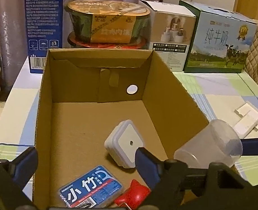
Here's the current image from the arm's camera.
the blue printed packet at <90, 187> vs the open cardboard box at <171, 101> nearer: the blue printed packet
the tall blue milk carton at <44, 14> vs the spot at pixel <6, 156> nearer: the spot at pixel <6, 156>
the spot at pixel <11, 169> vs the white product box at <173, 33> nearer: the spot at pixel <11, 169>
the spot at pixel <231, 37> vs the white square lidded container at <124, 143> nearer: the white square lidded container at <124, 143>
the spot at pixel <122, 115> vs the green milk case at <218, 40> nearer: the spot at pixel <122, 115>
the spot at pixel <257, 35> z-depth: 0.740 m
